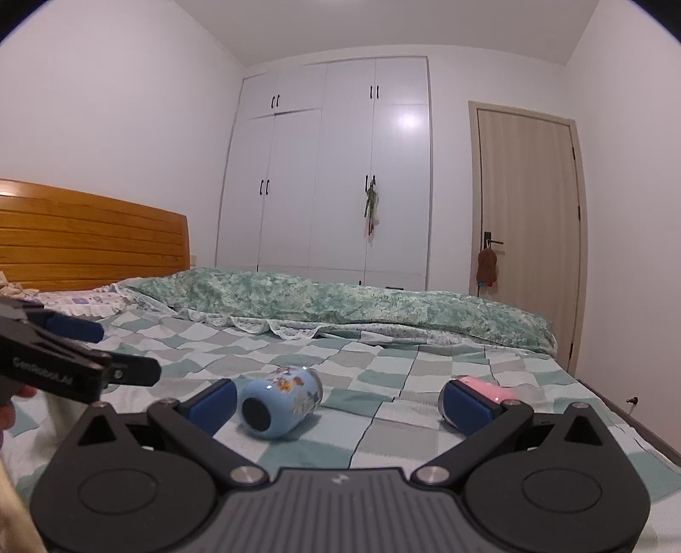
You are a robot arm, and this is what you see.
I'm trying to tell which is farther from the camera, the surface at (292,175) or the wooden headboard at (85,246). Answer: My answer is the surface at (292,175).
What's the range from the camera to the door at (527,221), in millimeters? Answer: Roughly 1913 mm from the viewpoint.
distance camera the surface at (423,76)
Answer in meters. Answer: Estimated at 2.001 m.
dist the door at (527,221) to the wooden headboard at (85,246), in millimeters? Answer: Estimated: 2750 mm.
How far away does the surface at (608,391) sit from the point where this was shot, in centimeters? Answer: About 140.9 cm from the camera.
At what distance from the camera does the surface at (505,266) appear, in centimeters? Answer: About 198.1 cm.
